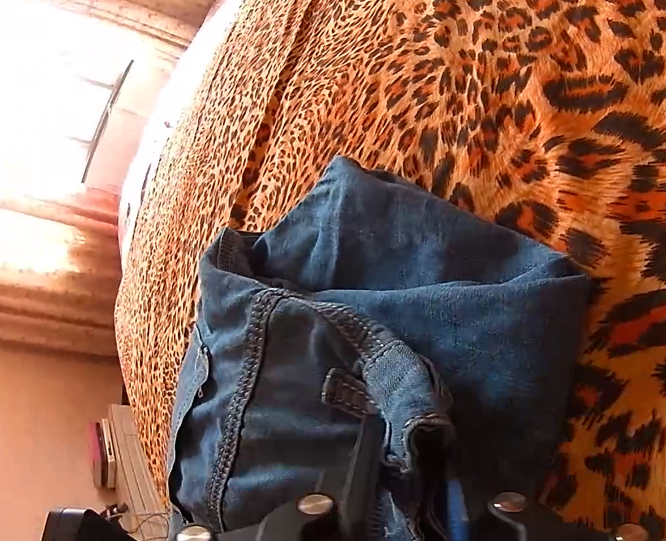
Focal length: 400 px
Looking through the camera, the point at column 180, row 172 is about 53.0 centimeters away.
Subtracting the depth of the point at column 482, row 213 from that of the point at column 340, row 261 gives 3.4 centimeters.
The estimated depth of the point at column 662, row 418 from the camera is 8.0 centimeters.
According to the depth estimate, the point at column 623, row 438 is 8.8 centimeters from the camera.
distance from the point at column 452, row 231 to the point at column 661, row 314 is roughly 8.2 centimeters
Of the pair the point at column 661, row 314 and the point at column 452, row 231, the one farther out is the point at column 452, row 231.
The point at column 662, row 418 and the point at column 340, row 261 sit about 14.6 centimeters from each other.
